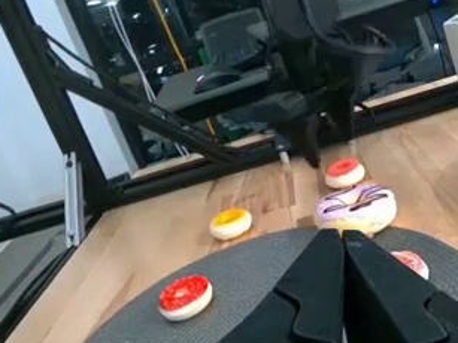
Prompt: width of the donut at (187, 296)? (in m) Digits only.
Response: 0.05

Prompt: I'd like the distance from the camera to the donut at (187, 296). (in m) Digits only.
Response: 0.43

